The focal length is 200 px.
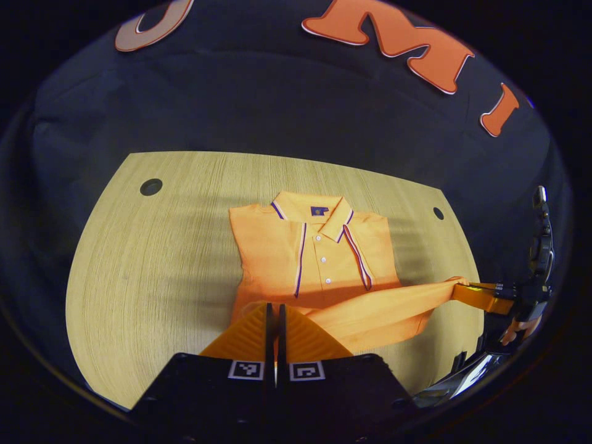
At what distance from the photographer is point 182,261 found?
292 millimetres

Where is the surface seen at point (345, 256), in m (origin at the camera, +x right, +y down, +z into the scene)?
(0.098, 0.077, 0.377)

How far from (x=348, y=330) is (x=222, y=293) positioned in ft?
0.67

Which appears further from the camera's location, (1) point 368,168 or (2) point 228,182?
(1) point 368,168

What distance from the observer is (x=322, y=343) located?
9.1 centimetres

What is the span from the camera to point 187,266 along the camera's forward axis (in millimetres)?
290

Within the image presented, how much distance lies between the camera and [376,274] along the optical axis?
368mm

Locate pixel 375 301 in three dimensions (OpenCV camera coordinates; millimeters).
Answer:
(93, 102, 196)

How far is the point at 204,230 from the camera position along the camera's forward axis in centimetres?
33.7

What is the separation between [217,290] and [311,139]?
430mm

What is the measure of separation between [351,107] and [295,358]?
0.46 m

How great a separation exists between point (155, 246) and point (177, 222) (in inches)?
2.78

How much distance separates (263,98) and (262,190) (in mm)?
234

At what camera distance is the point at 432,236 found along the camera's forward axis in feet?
1.63

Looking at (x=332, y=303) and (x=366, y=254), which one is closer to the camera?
(x=332, y=303)

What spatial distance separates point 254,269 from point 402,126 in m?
0.50

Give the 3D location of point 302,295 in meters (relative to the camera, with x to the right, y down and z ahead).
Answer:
(0.013, 0.140, 0.310)

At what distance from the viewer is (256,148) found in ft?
1.57

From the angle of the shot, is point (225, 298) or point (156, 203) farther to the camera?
point (156, 203)

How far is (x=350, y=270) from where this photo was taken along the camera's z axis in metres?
0.36

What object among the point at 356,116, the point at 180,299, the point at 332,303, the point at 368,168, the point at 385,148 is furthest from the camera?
the point at 368,168

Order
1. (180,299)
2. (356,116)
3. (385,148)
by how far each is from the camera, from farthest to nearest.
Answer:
(385,148) → (356,116) → (180,299)

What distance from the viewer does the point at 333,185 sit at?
50.3cm
